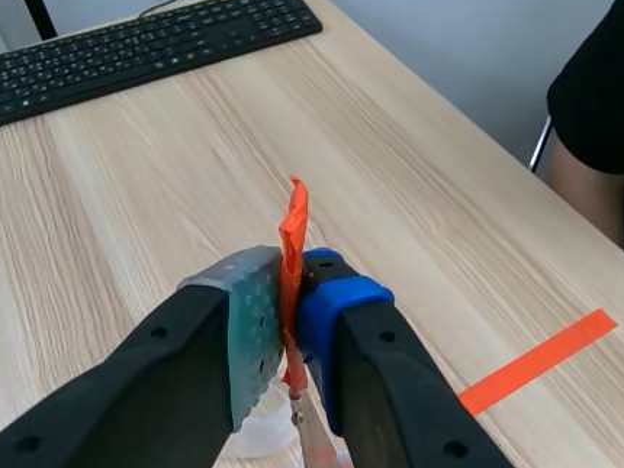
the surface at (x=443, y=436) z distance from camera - 6.7 cm
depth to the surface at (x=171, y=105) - 66.3 cm
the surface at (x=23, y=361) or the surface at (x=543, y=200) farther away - the surface at (x=543, y=200)
